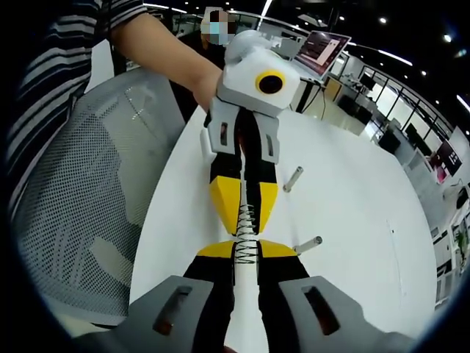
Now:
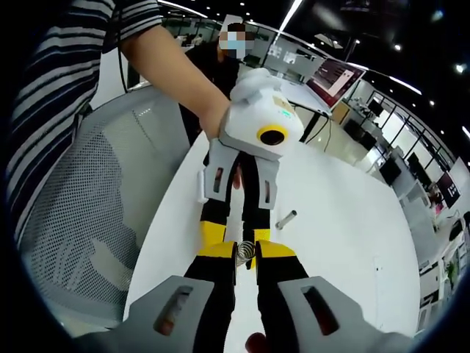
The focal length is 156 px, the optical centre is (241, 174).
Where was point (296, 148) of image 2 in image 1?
[293, 117]
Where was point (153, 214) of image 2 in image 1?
[154, 194]
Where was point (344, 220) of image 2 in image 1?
[353, 183]
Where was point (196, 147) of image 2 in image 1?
[192, 125]
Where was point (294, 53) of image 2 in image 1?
[279, 36]
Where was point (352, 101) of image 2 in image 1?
[343, 78]
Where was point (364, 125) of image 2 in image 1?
[358, 100]
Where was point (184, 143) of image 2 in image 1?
[179, 122]
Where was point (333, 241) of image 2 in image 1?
[345, 203]
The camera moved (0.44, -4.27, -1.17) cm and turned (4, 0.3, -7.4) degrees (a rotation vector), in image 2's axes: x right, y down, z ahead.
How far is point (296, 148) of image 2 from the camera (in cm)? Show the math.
Match in image 1: (293, 117)
Lens distortion: too large to triangulate
Estimated depth ≈ 53.3 cm
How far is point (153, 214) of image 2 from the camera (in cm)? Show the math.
Match in image 1: (154, 194)
Lens distortion: too large to triangulate
Estimated depth ≈ 25.8 cm
